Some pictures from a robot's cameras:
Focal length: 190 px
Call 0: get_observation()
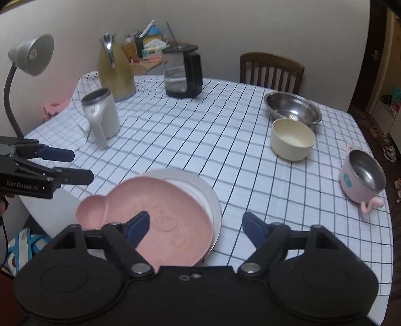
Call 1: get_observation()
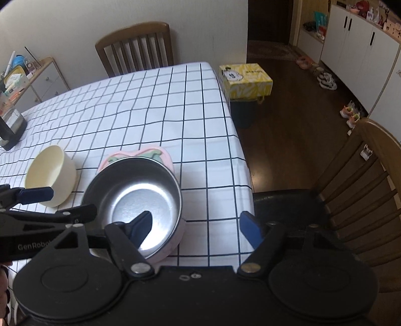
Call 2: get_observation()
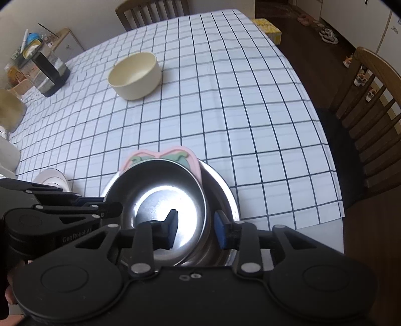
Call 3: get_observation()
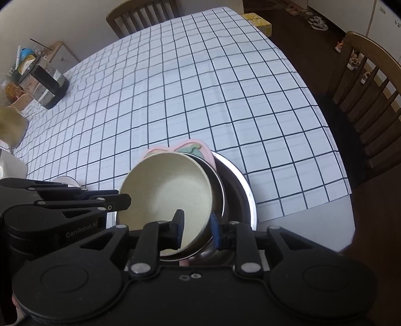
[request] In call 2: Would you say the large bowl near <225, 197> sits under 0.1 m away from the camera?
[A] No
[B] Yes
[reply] A
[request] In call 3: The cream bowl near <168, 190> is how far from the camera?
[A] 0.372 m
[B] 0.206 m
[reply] B
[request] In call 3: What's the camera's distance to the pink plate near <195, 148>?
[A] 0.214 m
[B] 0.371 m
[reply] A
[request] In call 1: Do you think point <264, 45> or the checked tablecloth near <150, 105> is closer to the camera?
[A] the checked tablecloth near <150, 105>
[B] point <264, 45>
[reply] A
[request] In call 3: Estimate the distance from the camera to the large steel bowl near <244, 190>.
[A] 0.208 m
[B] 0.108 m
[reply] A
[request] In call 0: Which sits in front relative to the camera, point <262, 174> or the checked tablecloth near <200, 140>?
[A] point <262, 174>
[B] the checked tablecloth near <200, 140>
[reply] A
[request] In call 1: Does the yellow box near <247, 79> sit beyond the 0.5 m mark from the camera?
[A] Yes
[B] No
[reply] A
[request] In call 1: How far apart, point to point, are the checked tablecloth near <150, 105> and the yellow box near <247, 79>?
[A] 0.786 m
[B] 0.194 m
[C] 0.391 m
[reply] A
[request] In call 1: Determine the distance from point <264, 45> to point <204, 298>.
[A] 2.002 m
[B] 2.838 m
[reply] B
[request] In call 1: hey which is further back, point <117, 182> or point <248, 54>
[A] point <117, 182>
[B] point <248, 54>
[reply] B
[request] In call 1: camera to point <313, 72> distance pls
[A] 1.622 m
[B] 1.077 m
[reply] A
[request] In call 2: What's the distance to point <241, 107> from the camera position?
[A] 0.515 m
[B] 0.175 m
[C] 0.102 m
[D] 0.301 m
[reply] D
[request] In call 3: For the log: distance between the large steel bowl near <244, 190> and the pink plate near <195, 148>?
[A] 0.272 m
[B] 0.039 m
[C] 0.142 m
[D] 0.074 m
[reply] D
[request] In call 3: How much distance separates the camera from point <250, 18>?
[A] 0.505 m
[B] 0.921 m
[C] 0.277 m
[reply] B
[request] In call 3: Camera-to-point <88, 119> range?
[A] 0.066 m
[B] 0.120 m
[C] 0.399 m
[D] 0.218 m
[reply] C
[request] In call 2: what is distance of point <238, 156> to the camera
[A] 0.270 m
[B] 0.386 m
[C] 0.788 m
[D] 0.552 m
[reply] A
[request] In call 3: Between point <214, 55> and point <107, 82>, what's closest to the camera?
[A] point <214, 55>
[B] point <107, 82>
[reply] A
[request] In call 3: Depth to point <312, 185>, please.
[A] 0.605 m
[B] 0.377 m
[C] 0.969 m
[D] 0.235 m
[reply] D
